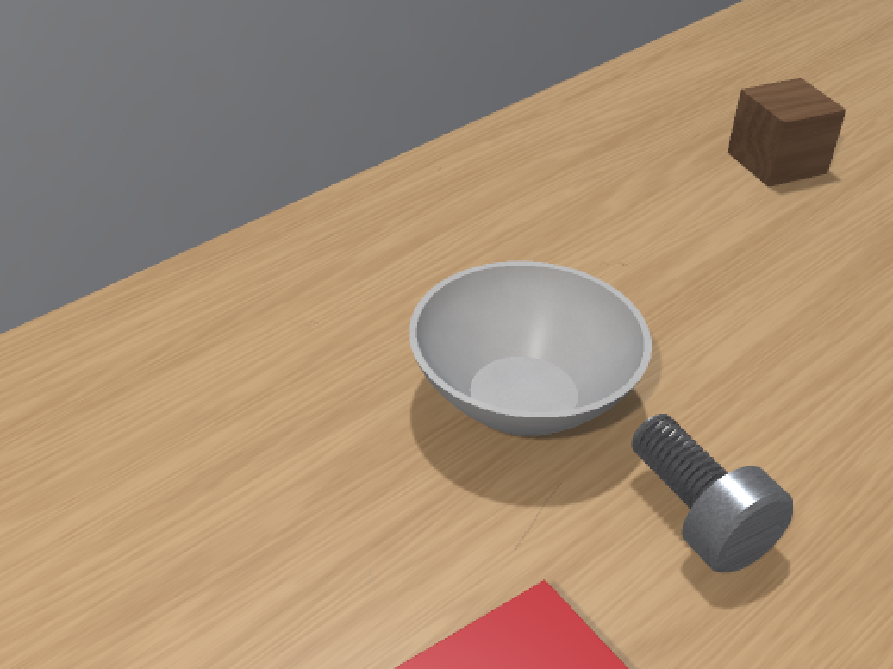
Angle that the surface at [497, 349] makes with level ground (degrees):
46
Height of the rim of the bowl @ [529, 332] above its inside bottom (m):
0.033
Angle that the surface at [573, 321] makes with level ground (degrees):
53
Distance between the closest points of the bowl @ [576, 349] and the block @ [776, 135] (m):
0.174
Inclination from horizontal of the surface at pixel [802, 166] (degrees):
90
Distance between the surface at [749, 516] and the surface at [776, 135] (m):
0.276
